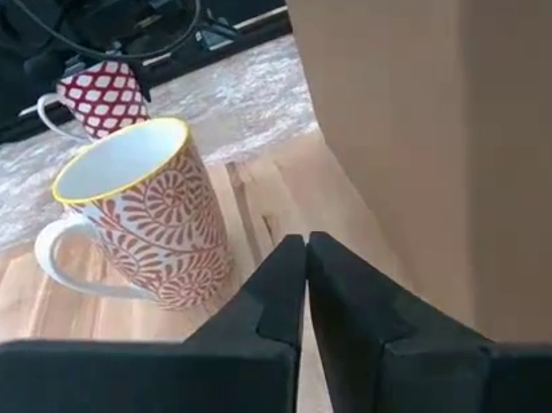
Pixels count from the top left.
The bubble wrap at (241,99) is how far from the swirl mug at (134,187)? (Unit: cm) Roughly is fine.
about 34 cm
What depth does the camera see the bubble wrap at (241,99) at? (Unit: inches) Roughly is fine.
about 22 in
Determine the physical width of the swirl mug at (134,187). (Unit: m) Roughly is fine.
about 0.10 m
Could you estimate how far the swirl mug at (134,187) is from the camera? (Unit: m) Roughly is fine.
about 0.23 m
